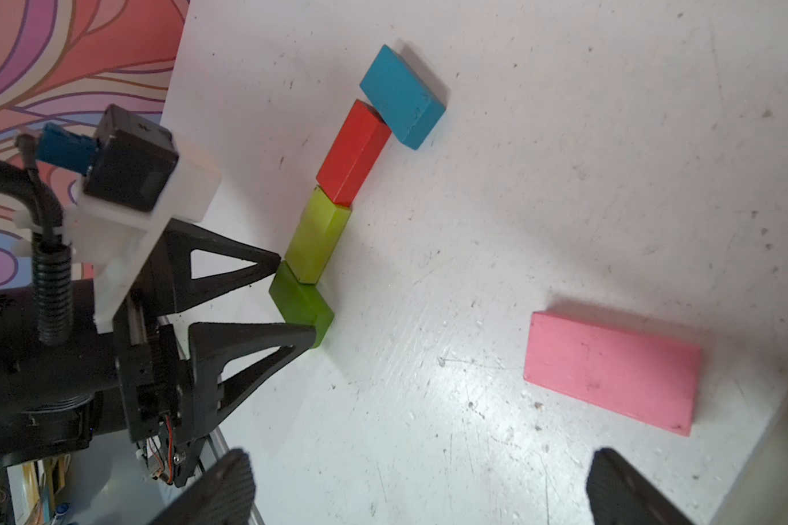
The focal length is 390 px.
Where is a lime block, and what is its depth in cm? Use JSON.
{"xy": [317, 232], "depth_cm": 27.0}
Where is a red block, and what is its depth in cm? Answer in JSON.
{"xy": [355, 154], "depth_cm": 25.2}
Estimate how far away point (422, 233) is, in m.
0.228
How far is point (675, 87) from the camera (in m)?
0.155
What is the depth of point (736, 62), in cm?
14.4
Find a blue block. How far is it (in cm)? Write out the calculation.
Position in the image: (402, 97)
Edges: (379, 116), (420, 79)
Size in pixels = sqrt((420 - 379)^2 + (116 - 79)^2) = 55 px
Real size: about 3.3 cm
Depth = focal length * real size / size in pixels = 390 * 3.3 / 55 = 23.4 cm
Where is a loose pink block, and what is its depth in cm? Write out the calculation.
Position in the image: (614, 372)
Edges: (604, 407), (620, 330)
Size in pixels = sqrt((620 - 604)^2 + (407 - 330)^2) = 79 px
Real size: about 2.9 cm
Depth = focal length * real size / size in pixels = 390 * 2.9 / 79 = 14.3 cm
